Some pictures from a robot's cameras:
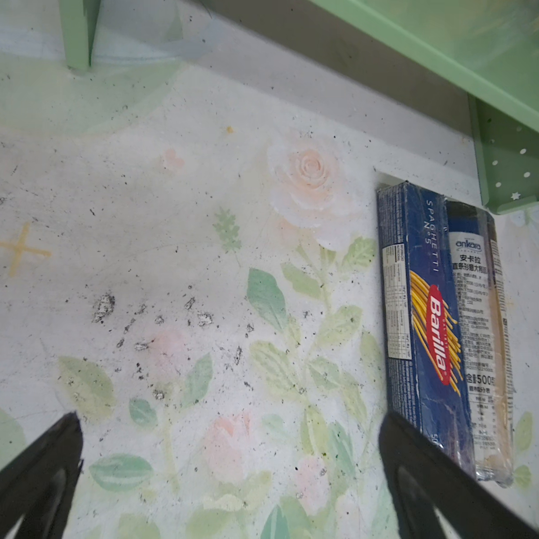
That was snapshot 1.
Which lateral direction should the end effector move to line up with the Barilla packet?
right
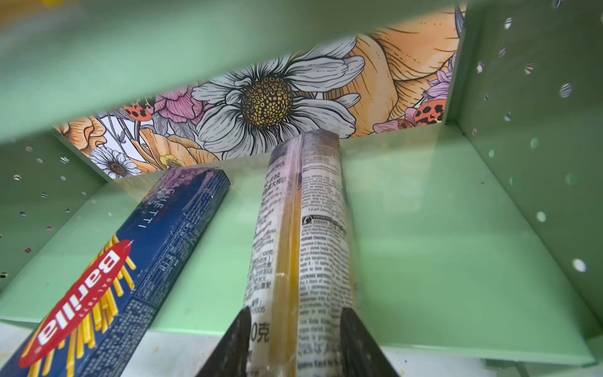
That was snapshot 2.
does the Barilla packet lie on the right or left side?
left
